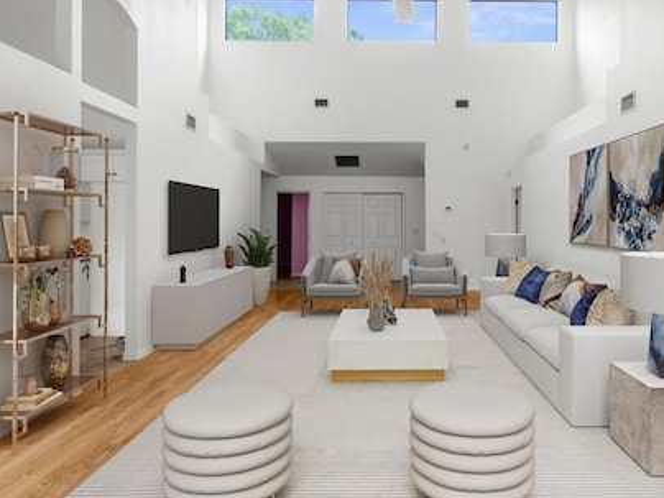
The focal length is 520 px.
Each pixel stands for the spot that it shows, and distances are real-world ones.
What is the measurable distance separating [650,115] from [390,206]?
7.35m

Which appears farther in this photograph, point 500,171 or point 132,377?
point 500,171

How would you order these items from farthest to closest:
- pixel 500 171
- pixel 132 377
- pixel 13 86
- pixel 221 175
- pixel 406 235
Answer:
pixel 406 235 → pixel 500 171 → pixel 221 175 → pixel 132 377 → pixel 13 86

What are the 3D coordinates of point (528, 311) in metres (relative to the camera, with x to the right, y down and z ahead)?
(1.94, 0.61, 4.99)

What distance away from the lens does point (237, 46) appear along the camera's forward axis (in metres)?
9.45

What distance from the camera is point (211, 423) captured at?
2421mm

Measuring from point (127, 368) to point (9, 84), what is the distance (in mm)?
2633

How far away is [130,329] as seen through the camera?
17.7 ft

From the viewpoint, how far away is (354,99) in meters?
9.40

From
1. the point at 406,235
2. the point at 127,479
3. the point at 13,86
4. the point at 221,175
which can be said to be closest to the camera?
the point at 127,479

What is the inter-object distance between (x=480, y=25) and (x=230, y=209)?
5522 mm

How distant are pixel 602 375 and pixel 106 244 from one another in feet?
12.1

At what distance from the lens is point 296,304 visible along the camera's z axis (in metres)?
8.46

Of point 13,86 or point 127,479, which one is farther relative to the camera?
point 13,86

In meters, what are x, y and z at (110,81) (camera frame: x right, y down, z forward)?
(-2.79, -2.16, 6.94)

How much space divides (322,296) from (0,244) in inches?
172

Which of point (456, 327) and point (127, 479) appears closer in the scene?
point (127, 479)

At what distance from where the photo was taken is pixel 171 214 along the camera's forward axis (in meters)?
6.08

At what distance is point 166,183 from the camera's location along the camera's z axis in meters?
6.01

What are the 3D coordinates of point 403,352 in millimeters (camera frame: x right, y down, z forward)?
(603, 845, 4321)

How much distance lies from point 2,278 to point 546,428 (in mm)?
3597

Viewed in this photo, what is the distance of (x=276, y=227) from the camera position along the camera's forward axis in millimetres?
11658

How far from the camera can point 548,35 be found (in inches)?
351
